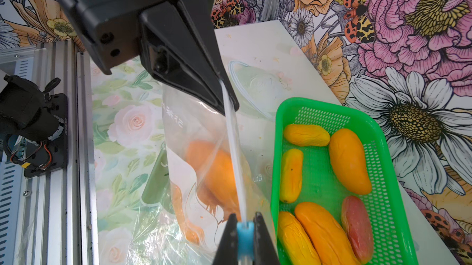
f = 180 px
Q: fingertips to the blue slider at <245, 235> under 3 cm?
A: Yes
